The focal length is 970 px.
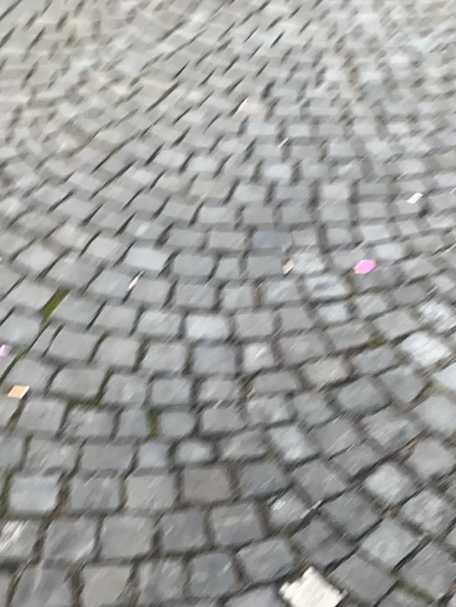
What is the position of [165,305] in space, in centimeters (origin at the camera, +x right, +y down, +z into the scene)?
(-13, 0, 207)

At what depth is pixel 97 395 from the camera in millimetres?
1887

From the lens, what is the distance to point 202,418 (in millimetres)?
1840

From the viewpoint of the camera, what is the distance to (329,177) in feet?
7.83

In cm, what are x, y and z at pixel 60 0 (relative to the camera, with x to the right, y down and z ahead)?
(-52, -95, 307)

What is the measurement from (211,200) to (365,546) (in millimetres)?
1008

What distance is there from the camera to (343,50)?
283cm

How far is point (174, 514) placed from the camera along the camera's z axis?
167 cm

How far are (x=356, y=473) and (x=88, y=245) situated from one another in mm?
853

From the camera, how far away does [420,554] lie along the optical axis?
5.23 ft

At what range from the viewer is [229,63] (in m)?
2.77

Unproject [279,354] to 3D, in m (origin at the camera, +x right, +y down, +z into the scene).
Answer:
(0.10, 0.10, 1.96)

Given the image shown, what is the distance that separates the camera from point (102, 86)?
8.85ft

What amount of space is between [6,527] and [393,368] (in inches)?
31.4

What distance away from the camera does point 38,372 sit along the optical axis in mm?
1936
